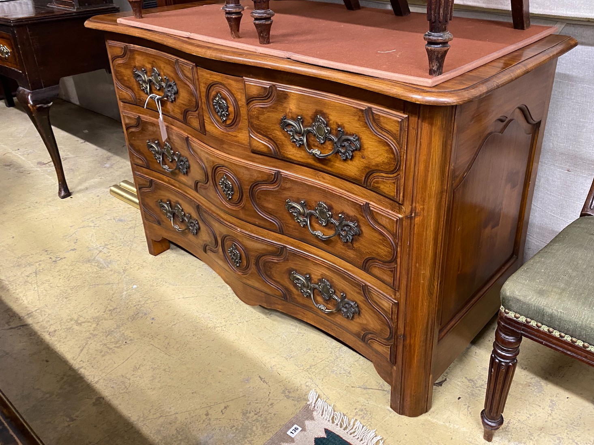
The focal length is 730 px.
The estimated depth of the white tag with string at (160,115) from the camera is 6.6 ft.
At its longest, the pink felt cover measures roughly 3.5 ft.
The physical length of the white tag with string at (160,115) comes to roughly 0.4 ft.
